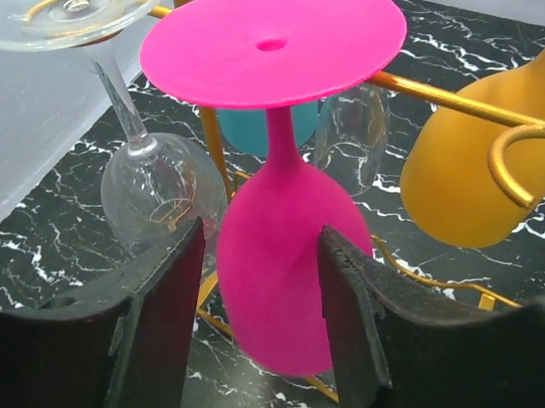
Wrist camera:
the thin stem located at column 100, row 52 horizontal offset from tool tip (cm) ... left 6
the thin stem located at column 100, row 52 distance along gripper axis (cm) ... 5
